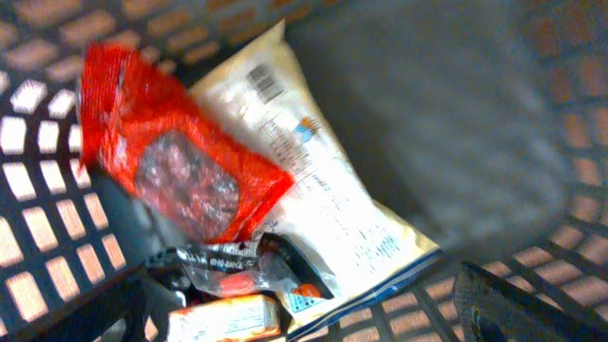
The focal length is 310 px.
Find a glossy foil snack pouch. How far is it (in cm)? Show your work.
Position in the image: (163, 150)
Endpoints: (82, 88), (265, 214)
Size in pixels = √((265 − 82)² + (214 − 88)²) = 222 px
Actual size ≈ 14.6 cm
Distance from the camera = focal length × actual size ÷ size in pixels = 310 × 14.6 ÷ 222 = 20.4 cm
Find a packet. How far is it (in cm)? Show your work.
Position in the image: (359, 245)
Endpoints: (211, 72), (371, 304)
Size in pixels = √((371 − 211)² + (304 − 72)²) = 282 px
Actual size ≈ 20.6 cm
Distance from the camera = focal length × actual size ÷ size in pixels = 310 × 20.6 ÷ 282 = 22.6 cm
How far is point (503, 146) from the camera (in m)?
0.243
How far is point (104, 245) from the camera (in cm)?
23.6
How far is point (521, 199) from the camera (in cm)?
24.6
